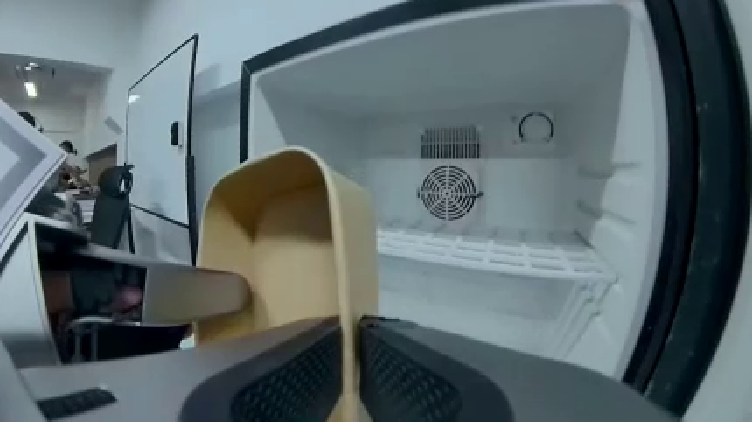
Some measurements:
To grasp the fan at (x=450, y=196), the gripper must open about 83 mm.
